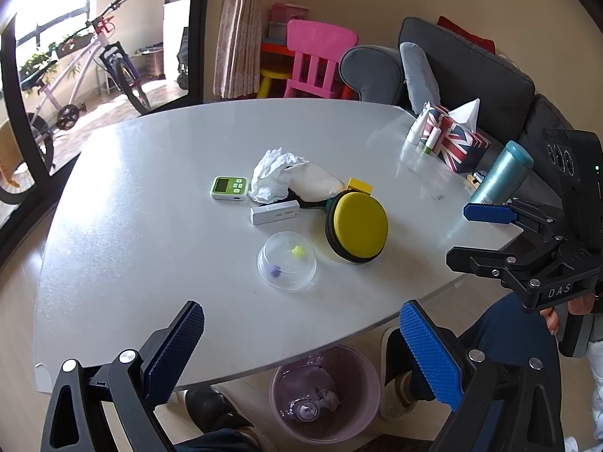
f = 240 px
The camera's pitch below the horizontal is 49°.
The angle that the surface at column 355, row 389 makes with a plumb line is 5°.
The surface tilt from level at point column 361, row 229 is 32°.
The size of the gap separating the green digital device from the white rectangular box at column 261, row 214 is 3 cm.
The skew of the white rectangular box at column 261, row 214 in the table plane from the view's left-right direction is 22°.
